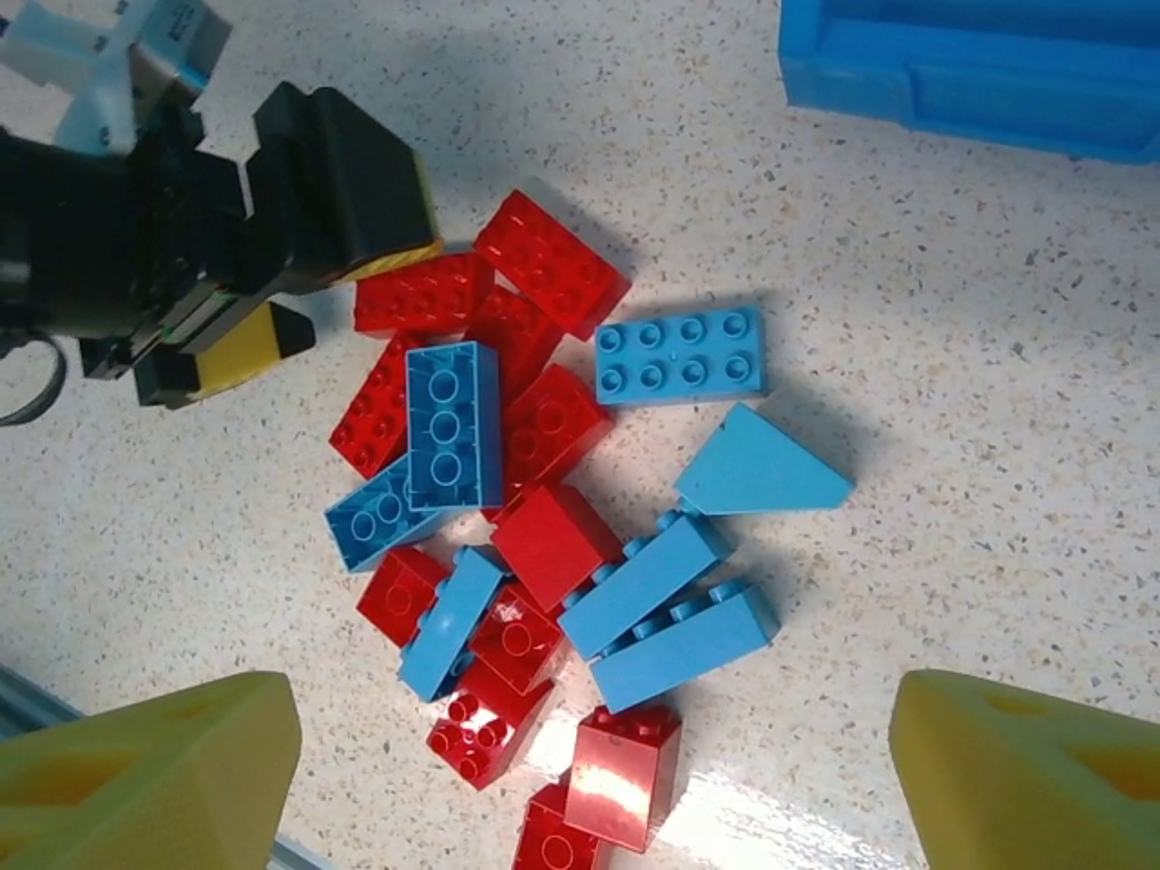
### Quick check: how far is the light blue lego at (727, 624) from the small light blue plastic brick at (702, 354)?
roughly 98 mm

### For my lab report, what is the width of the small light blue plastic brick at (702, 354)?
roughly 33 mm

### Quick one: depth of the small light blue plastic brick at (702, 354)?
roughly 265 mm

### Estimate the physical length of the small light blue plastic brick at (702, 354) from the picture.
roughly 64 mm

